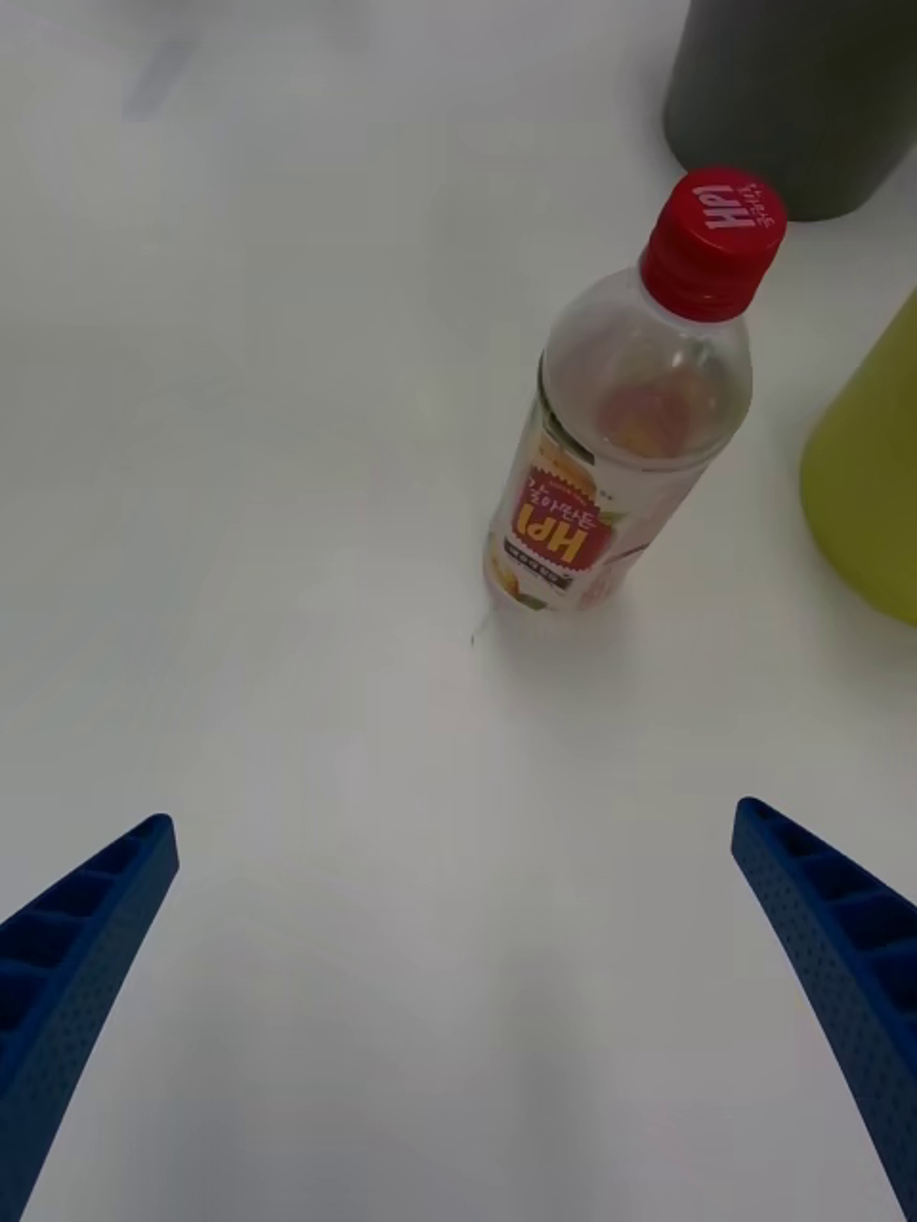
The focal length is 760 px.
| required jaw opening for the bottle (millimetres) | 63 |
